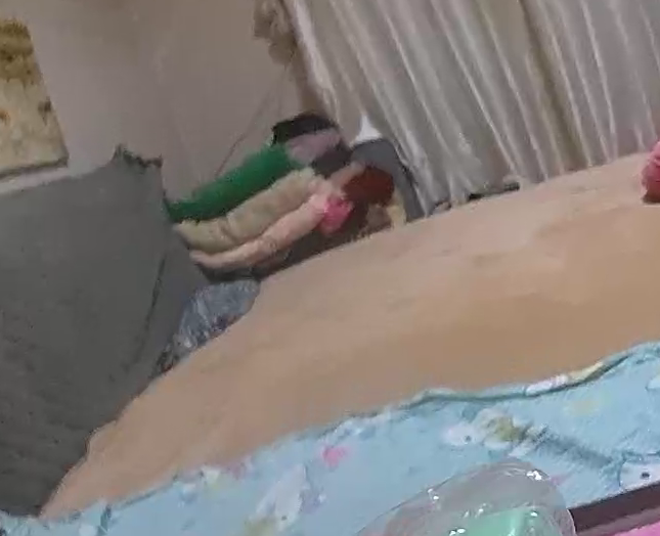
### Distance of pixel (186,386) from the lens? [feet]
3.9 ft

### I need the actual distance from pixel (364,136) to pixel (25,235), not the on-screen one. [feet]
5.7 ft

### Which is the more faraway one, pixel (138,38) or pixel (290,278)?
pixel (138,38)

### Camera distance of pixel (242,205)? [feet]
6.8 ft

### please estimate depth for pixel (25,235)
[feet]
4.5 ft

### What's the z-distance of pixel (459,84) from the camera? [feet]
9.1 ft

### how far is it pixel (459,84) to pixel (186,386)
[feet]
6.8 ft

